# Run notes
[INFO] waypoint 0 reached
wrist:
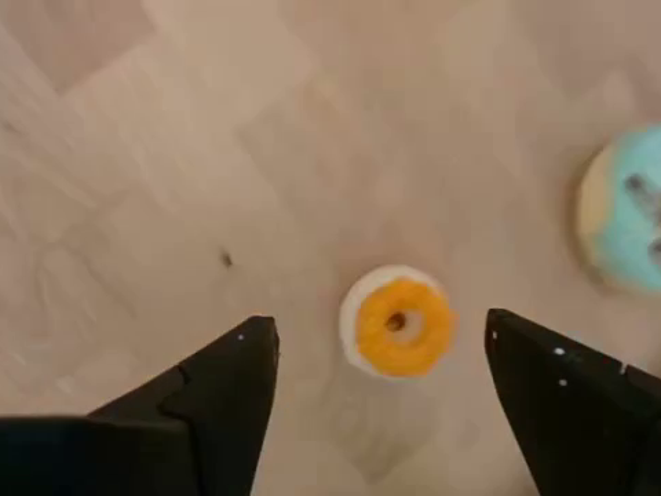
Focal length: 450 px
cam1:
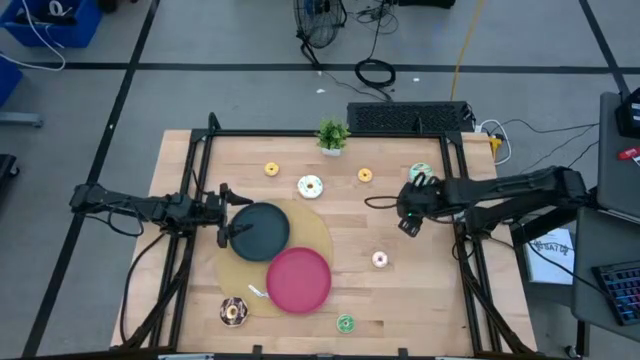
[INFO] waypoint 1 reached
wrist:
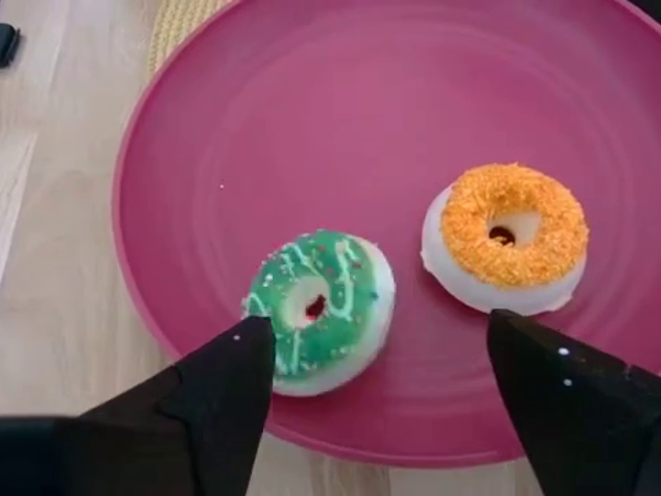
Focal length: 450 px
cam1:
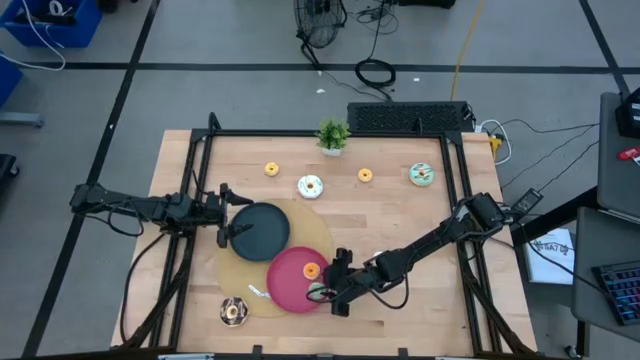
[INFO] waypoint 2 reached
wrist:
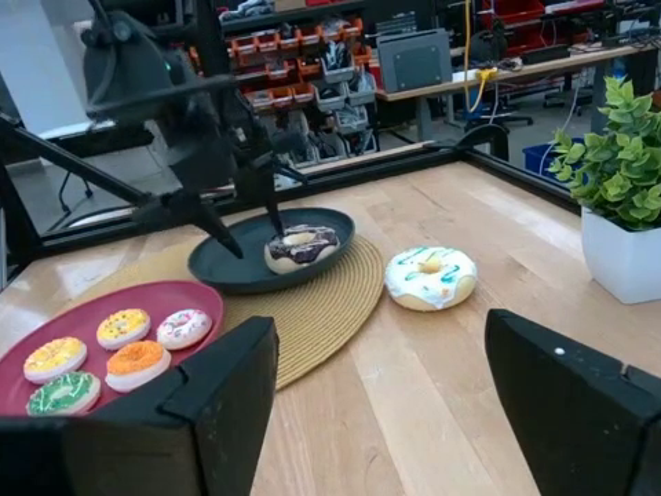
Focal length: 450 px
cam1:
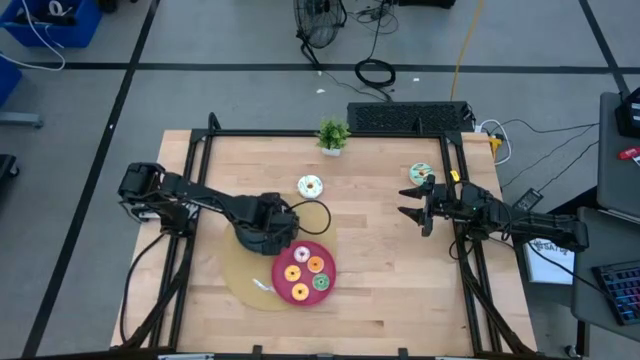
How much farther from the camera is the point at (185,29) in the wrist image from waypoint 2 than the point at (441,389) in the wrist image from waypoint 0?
0.156 meters
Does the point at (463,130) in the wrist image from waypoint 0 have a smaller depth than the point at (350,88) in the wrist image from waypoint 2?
Yes
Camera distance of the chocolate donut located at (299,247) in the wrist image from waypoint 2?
About 0.461 meters
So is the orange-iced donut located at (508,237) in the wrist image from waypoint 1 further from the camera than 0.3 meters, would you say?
No
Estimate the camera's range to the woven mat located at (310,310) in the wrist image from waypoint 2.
About 0.409 meters
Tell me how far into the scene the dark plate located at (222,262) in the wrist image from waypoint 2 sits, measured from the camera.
About 0.543 meters
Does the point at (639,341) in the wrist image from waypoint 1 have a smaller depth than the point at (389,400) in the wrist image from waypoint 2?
Yes
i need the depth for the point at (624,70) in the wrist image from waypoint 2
About 2.757 meters
